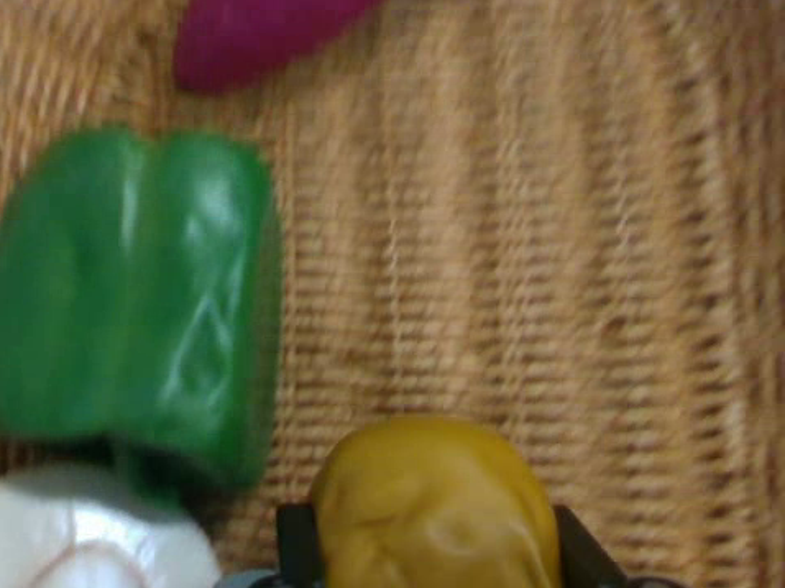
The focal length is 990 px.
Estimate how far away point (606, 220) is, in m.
0.251
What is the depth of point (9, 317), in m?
0.216
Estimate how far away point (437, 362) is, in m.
0.254
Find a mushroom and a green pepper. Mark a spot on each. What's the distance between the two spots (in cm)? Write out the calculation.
Mushroom: at (32, 565), depth ≈ 22.2 cm
Green pepper: at (125, 319), depth ≈ 20.9 cm
Difference in the image plane ≈ 5.9 cm
Depth difference = 22.2 - 20.9 = 1.3 cm
Straight-line distance = √(difference in the image plane² + depth difference²) = √(5.9² + 1.3²) = 6.0 cm
